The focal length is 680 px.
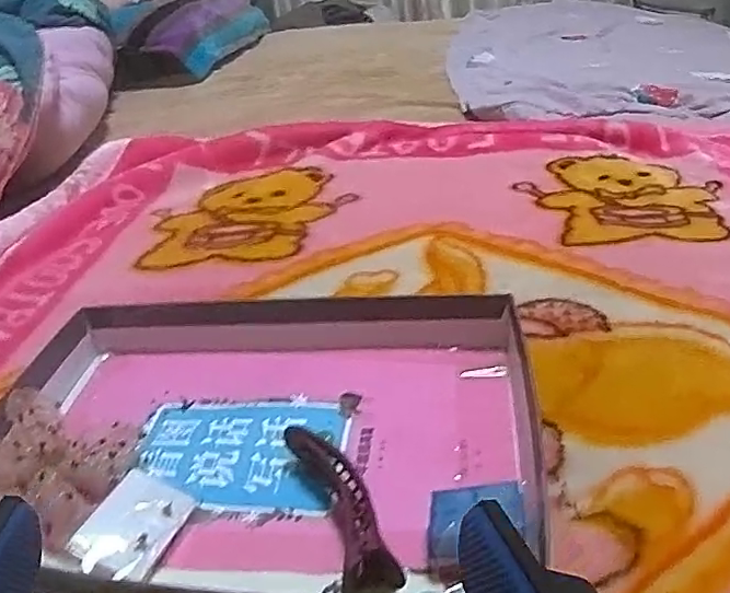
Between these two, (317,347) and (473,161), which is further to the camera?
(473,161)

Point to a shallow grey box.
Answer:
(519, 373)

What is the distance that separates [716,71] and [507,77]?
1.305 ft

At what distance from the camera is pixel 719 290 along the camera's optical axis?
1.523ft

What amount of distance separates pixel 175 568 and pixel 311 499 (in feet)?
0.25

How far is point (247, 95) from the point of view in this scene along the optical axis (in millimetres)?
1148

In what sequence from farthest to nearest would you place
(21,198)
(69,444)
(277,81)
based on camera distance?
(277,81)
(21,198)
(69,444)

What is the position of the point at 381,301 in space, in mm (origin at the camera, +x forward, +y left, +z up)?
(433, -11, -3)

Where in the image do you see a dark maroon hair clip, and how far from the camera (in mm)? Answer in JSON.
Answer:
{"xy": [349, 496], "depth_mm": 294}

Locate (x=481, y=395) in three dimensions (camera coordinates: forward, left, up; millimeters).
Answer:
(395, -70, -58)

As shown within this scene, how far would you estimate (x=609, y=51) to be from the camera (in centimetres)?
116.4

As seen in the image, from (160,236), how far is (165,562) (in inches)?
16.28

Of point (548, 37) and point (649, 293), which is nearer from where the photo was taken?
point (649, 293)

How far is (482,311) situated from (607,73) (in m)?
0.74

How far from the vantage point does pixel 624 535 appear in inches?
11.58

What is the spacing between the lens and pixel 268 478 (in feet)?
1.13

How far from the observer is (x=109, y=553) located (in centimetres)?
28.4

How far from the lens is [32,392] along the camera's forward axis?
14.31 inches

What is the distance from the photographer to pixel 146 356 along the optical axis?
461mm
